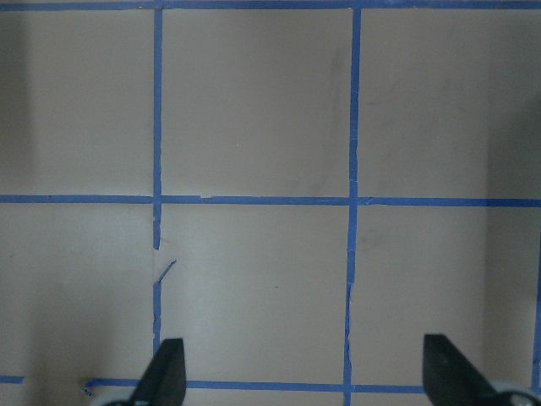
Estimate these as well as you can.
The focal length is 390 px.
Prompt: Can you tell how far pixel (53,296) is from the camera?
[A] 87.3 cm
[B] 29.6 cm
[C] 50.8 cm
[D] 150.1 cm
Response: C

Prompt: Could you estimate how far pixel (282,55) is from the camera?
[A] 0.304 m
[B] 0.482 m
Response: B

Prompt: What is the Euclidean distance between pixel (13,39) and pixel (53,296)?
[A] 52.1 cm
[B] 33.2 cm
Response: B

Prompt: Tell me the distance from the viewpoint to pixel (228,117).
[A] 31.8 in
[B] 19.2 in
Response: B

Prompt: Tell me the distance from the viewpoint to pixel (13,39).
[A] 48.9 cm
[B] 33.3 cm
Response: A

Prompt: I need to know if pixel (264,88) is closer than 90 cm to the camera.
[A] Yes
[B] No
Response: A

